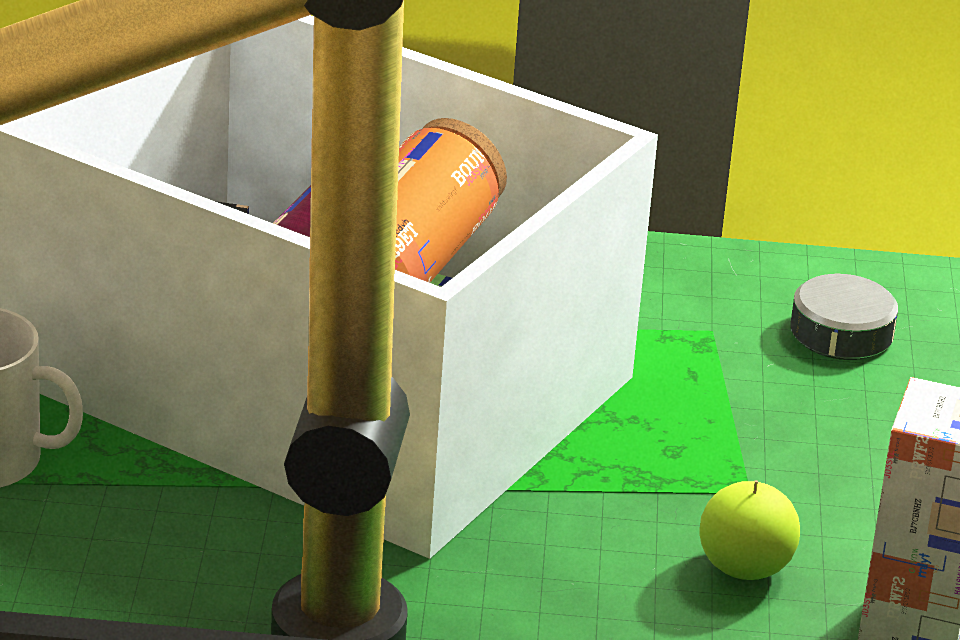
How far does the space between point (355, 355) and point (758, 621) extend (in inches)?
15.69

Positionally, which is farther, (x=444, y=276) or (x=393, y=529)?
(x=444, y=276)

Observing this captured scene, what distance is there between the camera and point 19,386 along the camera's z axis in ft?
7.41

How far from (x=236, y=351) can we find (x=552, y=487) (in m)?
0.26

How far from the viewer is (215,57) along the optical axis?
2.52 meters

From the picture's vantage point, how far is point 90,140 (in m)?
2.40

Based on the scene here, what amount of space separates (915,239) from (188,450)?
87.94 inches

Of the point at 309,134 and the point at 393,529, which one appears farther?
the point at 309,134

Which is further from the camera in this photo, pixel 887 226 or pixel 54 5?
pixel 54 5

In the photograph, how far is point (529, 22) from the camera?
12.945 ft

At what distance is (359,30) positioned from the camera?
1867 mm

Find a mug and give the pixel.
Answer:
[26,400]

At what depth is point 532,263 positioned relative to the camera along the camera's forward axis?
88.02 inches

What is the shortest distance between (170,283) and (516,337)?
0.26m

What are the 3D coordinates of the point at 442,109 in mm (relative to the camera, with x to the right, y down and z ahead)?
(-29, -165, 2441)

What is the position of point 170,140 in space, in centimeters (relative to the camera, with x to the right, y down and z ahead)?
(-24.9, -14.4, 250.0)

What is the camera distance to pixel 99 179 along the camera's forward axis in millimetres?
2264

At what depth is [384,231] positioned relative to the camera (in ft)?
6.45
